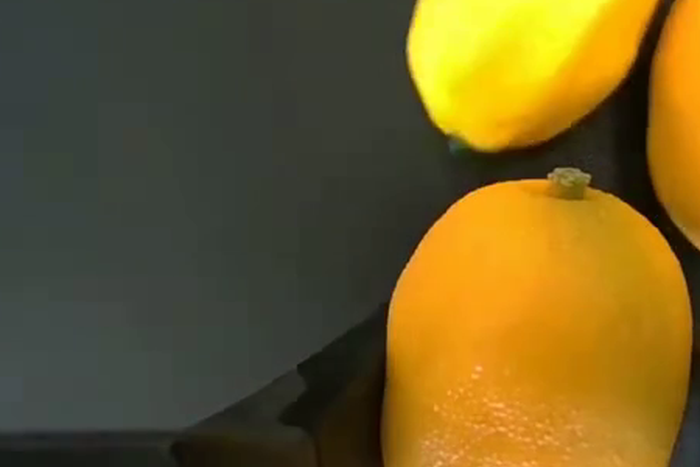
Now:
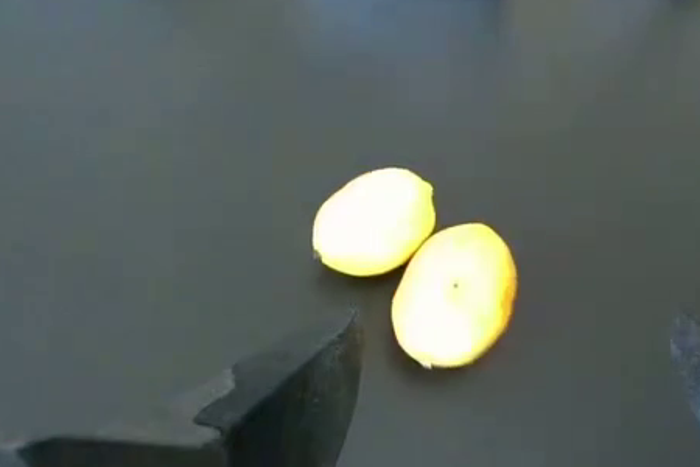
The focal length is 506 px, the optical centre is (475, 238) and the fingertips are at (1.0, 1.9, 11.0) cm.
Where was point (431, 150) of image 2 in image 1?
out of view
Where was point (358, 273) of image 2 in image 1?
[546, 135]
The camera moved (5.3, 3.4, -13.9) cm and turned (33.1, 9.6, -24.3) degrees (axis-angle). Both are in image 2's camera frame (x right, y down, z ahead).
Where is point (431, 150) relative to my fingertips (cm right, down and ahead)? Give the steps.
Same point in image 1: out of view, so can't triangulate
Depth by eye ~ 33.2 cm
Right of the camera = (x - centre x) * depth / focal length = (431 - 475) * 33.2 / 506 = -2.9 cm
Down from the camera = (y - centre y) * depth / focal length = (150 - 238) * 33.2 / 506 = -5.8 cm
From the fingertips = (right, down, depth) - fingertips = (-2.9, -5.8, 33.2) - (1.0, 1.9, 11.0) = (-3.9, -7.7, 22.2) cm
Between the fingers? no
